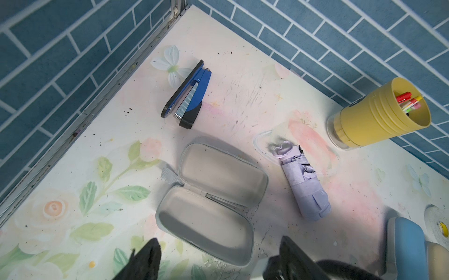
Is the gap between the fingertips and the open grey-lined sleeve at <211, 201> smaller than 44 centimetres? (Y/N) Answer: Y
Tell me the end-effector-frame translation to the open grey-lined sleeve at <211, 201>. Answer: left 1.5 centimetres, down 13.5 centimetres and forward 17.0 centimetres
